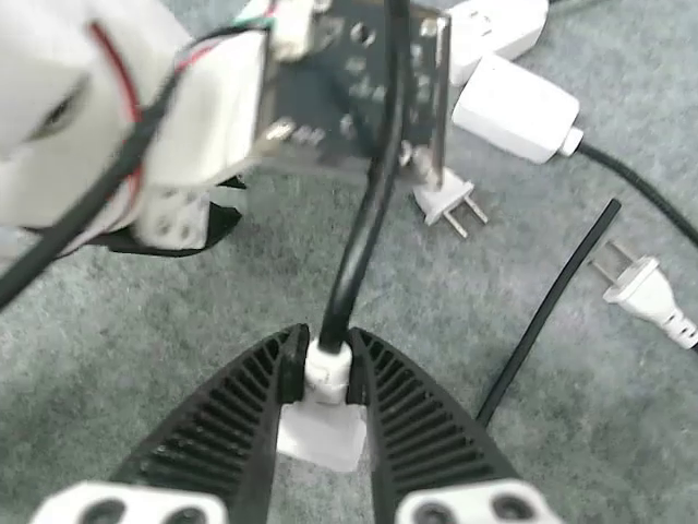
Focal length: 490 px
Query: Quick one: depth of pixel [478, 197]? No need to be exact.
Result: Approx. 227 millimeters.
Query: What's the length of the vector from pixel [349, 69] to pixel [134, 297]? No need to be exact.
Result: Approx. 156 millimeters.
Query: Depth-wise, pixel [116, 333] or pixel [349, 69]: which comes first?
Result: Pixel [349, 69].
